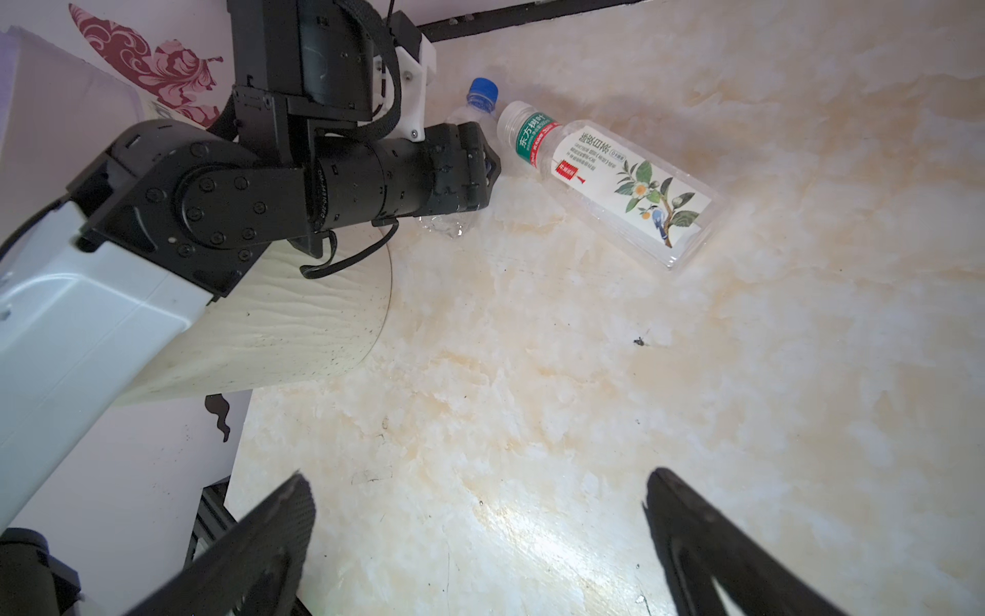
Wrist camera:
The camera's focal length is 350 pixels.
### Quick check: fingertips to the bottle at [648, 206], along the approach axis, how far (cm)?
17.6 centimetres

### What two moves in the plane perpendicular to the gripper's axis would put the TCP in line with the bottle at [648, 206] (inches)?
4.8 inches to the right / 1.2 inches up

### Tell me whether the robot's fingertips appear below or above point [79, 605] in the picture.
above

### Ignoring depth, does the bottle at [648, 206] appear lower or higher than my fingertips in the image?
higher

